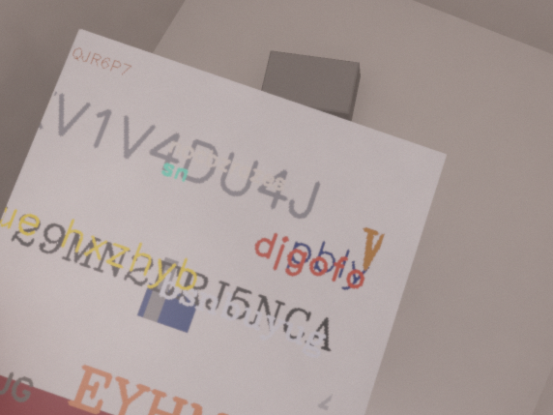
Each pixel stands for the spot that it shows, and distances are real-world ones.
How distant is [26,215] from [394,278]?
139 mm

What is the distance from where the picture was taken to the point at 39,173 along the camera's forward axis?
13.68 inches

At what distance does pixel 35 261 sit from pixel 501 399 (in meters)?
0.21

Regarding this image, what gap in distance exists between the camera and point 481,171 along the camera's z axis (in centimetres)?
44.9

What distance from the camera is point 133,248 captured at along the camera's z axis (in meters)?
0.34

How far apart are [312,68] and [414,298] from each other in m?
0.12

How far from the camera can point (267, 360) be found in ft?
1.11

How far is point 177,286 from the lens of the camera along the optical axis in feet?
1.12

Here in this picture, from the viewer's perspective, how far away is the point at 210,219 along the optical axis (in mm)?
346

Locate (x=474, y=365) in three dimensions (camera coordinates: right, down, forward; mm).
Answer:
(90, 72, 420)

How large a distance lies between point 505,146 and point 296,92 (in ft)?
0.35

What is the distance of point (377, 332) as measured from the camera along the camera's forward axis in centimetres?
34.0

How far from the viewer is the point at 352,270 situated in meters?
0.34

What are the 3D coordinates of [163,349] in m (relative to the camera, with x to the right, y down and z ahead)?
(-0.041, 0.052, 0.338)

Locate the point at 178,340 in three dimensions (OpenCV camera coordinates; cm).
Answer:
(-3.6, 4.8, 33.8)

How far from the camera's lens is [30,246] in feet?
1.12
